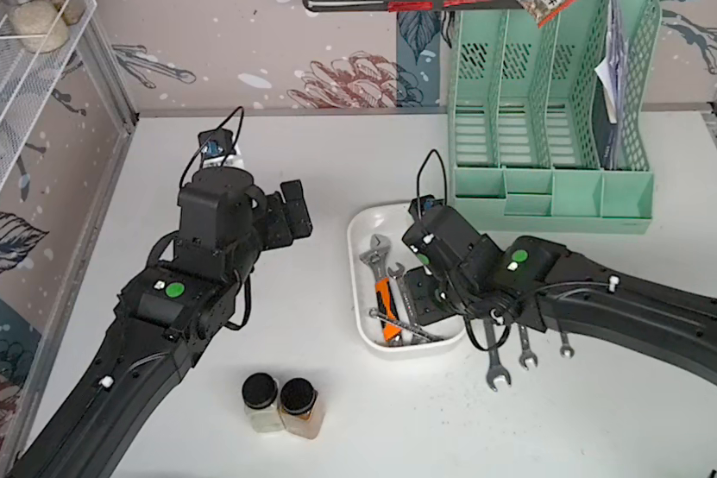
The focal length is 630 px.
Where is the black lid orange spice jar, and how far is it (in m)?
(301, 411), 0.774 m
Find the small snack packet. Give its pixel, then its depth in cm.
(542, 9), 91.5 cm
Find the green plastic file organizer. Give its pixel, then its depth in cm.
(554, 107), 123.3 cm
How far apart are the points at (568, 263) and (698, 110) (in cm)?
83.0
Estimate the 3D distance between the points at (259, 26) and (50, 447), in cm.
83.5
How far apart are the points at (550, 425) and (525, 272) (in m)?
0.38
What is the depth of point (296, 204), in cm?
70.9
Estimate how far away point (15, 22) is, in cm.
84.7
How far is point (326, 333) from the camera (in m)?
0.94
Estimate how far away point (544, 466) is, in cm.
82.1
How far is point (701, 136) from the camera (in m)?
1.21
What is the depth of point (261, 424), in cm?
84.0
